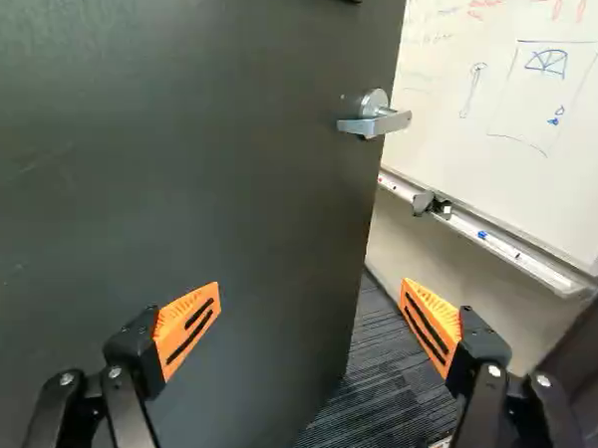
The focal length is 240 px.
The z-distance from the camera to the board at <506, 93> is 58 centimetres.
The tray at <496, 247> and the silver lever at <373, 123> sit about 55 centimetres from each other.
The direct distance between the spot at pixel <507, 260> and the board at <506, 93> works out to 42 centimetres.
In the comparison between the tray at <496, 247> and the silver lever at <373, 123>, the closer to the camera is the silver lever.
